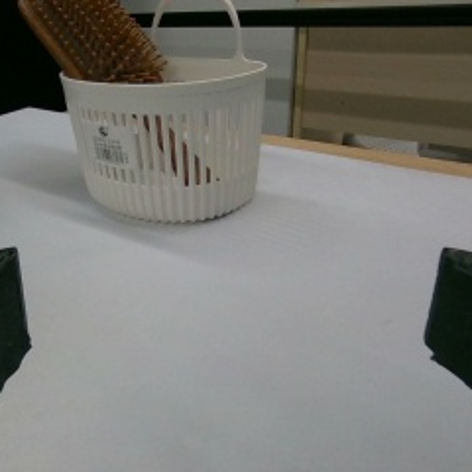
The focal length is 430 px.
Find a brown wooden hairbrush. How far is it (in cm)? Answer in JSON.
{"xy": [89, 34], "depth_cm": 32.4}
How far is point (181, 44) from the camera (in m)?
1.619
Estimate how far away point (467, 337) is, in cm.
8.2
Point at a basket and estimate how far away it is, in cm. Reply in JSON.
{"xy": [168, 134], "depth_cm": 27.9}
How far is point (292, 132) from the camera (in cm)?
153.1
